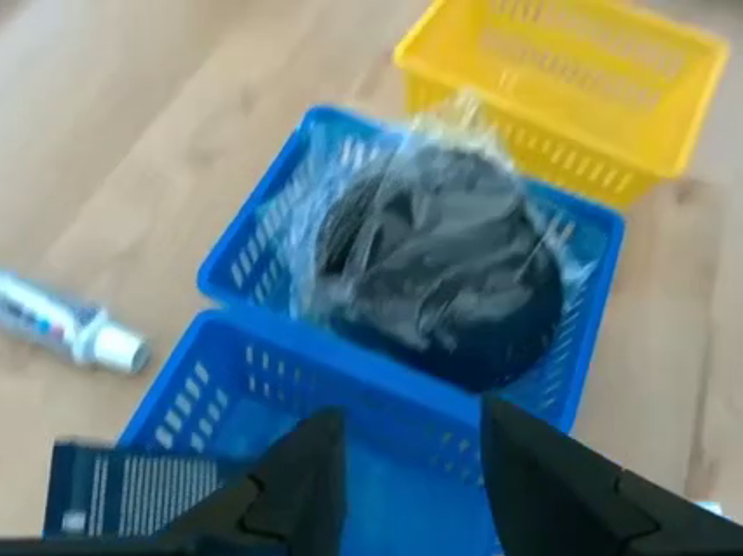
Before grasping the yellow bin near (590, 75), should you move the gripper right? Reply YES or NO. YES
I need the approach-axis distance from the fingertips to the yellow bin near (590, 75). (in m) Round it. I'd say 0.27 m.
